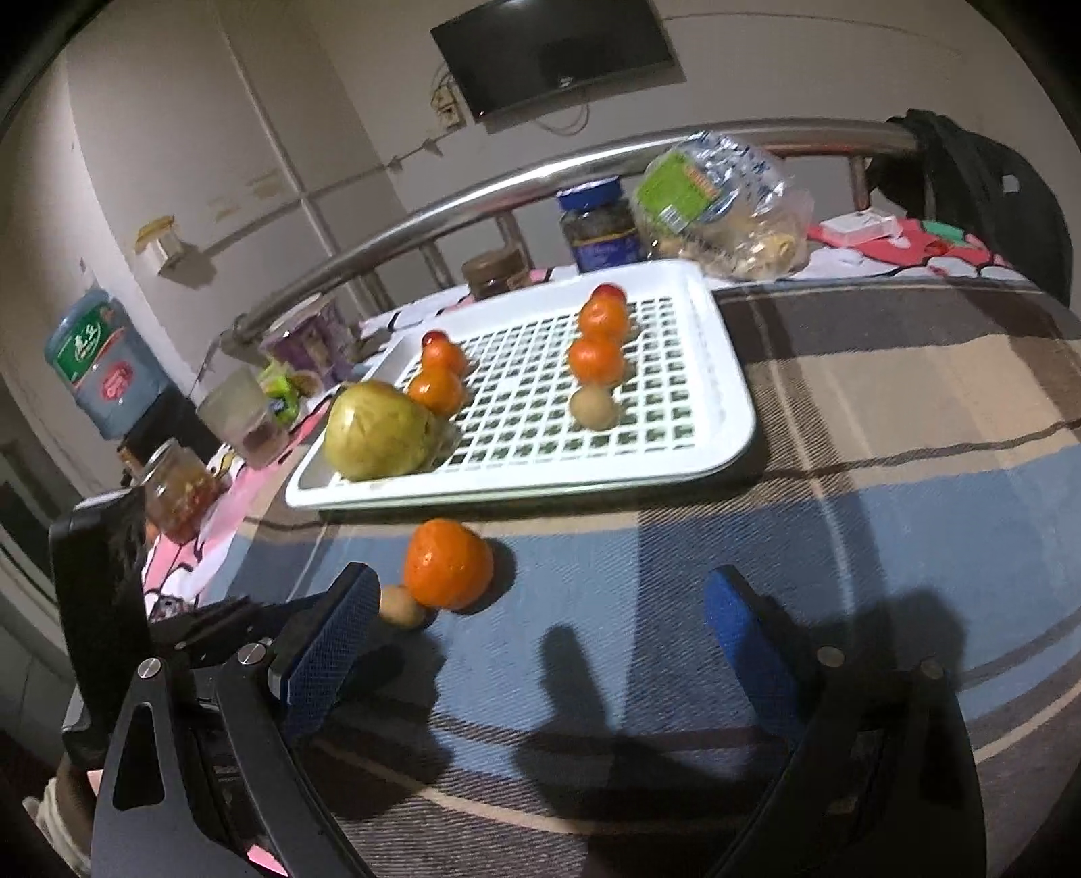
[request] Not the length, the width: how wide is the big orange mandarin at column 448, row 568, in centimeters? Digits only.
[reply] 4.2
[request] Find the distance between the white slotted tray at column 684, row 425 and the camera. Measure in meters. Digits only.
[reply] 0.219
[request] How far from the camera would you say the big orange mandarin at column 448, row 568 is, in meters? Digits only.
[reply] 0.176
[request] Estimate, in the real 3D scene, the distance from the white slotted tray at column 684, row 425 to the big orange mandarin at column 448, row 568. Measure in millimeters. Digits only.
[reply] 144
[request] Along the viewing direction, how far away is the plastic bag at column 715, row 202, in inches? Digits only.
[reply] 12.2
